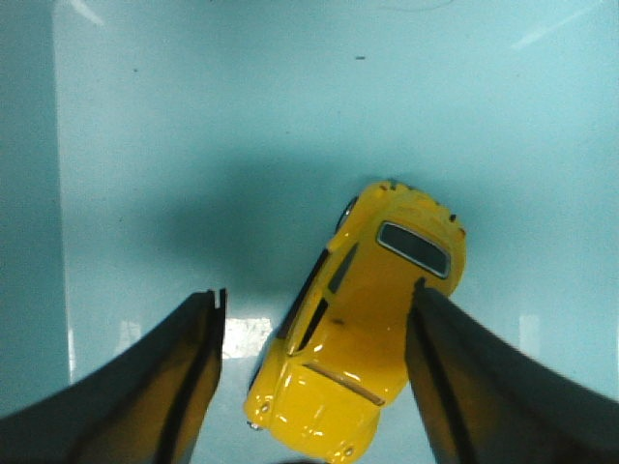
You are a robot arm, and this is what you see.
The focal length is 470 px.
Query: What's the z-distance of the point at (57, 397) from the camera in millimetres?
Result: 71 mm
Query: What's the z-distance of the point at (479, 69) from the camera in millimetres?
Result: 190 mm
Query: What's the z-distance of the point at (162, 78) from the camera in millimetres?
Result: 187 mm
